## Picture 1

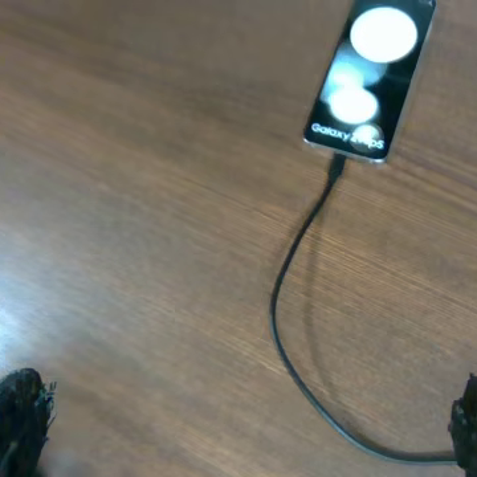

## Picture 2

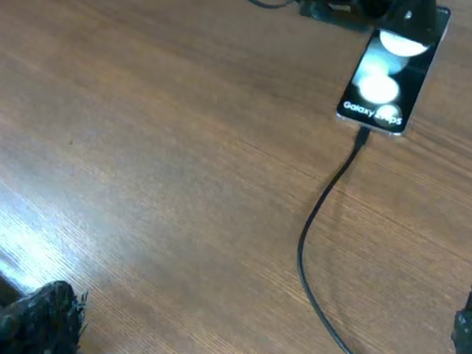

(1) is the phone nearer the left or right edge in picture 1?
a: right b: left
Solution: a
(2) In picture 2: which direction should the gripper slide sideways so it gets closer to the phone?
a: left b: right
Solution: b
